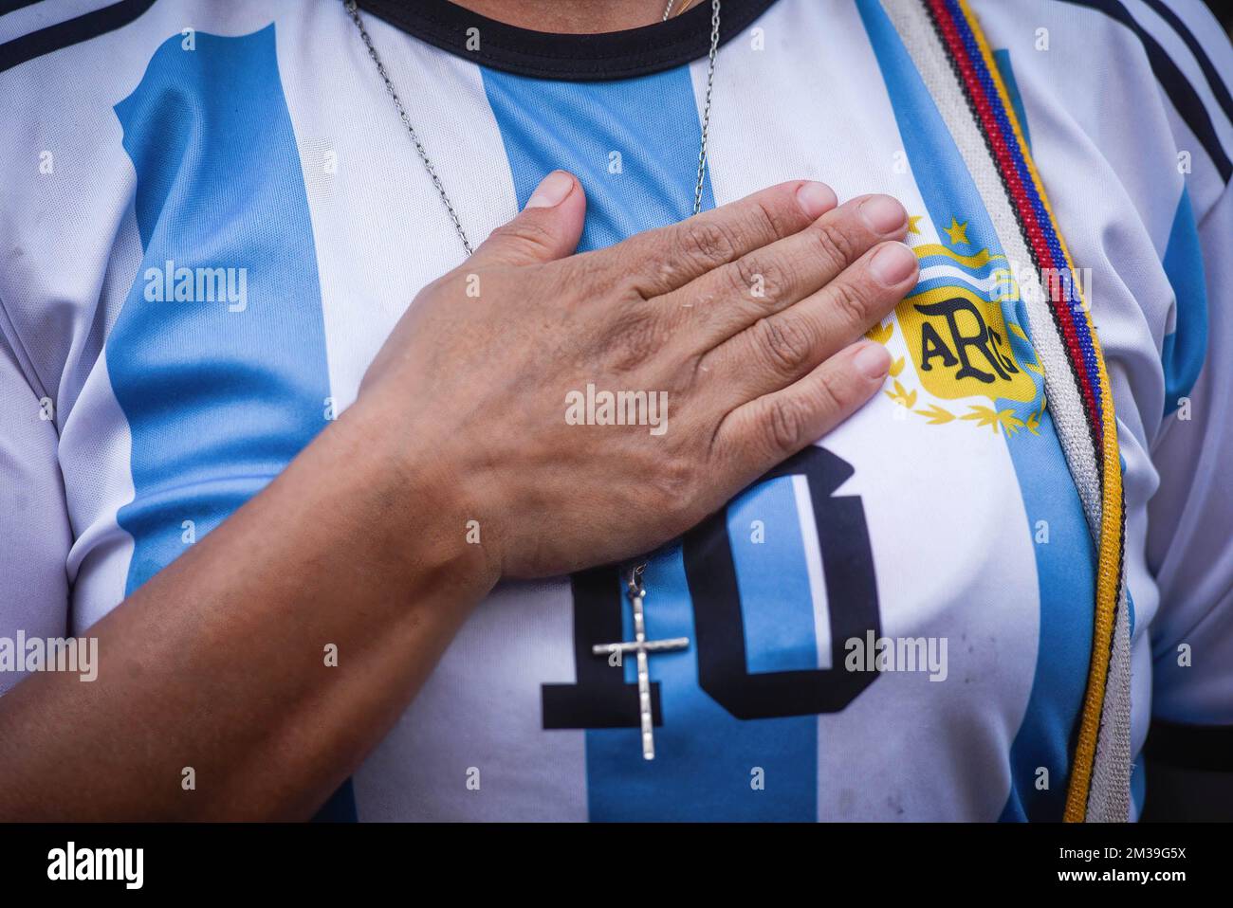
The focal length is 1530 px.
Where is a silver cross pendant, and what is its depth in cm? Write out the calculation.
Position in the image: (642, 652)
Endpoints: (635, 568), (650, 758)
Span in pixels = √((650 − 635)² + (758 − 568)²) = 191 px
Actual span ≈ 5.6 cm
Depth = focal length × actual span ÷ span in pixels = 1530 × 5.6 ÷ 191 = 44.9 cm
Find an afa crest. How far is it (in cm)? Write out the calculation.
Position in the image: (965, 344)
Endpoints: (932, 243), (994, 430)
Span in pixels = √((994 − 932)² + (430 − 243)²) = 197 px
Actual span ≈ 6.3 cm
Depth = focal length × actual span ÷ span in pixels = 1530 × 6.3 ÷ 197 = 48.9 cm
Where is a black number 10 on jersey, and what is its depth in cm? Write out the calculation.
Position in the image: (727, 620)
Endpoints: (545, 709), (871, 553)
Span in pixels = √((871 − 545)² + (709 − 553)²) = 361 px
Actual span ≈ 10.8 cm
Depth = focal length × actual span ÷ span in pixels = 1530 × 10.8 ÷ 361 = 45.8 cm
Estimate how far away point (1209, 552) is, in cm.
55.9
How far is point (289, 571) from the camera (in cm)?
43.8
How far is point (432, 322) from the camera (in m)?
0.458
